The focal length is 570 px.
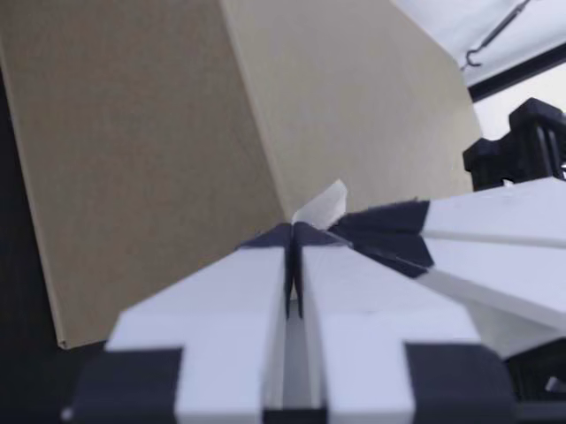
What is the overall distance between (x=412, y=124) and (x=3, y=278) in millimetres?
226

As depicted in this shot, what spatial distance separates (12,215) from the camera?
23.4 cm

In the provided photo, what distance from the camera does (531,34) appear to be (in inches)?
23.89

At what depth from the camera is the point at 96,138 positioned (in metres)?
0.224

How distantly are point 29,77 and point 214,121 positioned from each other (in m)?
0.112

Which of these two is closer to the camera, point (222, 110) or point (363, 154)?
point (222, 110)

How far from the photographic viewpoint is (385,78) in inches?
12.38

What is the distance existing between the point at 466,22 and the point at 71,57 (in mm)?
451

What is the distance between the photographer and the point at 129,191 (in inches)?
8.37

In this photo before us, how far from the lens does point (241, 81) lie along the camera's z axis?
188 mm

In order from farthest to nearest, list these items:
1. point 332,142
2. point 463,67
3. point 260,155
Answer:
point 463,67
point 332,142
point 260,155

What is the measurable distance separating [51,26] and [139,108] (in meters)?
0.072

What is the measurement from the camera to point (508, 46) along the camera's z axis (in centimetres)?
62.0

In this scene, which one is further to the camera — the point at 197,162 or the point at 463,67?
the point at 463,67

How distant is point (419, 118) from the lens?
0.346 m

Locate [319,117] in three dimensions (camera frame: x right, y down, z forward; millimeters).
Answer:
(8, -37, 225)

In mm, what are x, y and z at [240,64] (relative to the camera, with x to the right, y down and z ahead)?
(-20, -49, 189)
